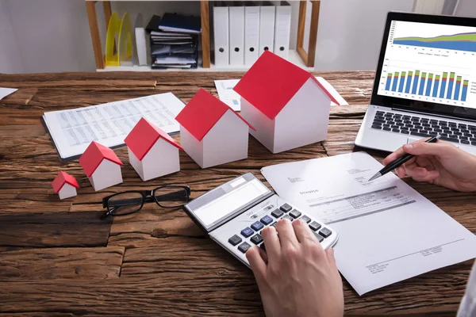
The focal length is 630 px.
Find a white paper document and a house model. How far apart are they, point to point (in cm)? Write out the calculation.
White paper document: pixel (109, 121), depth ≈ 104.1 cm
House model: pixel (284, 104), depth ≈ 92.7 cm
Difference in the image plane ≈ 28.1 cm
Depth difference = 104.1 - 92.7 = 11.4 cm
Total distance = √(difference in the image plane² + depth difference²) = √(28.1² + 11.4²) = 30.3 cm
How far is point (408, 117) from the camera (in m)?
1.027
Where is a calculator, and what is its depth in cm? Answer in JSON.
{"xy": [248, 215], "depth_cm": 80.2}
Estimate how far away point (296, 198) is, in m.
0.852
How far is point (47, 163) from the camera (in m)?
0.932
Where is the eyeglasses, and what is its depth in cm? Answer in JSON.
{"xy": [145, 196], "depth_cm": 84.1}
